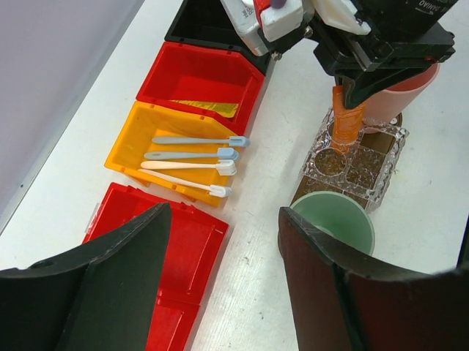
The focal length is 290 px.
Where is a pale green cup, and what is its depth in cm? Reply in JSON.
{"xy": [333, 212], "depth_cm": 32.2}
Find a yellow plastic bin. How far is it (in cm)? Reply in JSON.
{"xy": [149, 121], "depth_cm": 49.8}
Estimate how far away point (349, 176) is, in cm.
34.0
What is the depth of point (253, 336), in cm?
40.2
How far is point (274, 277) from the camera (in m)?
0.421
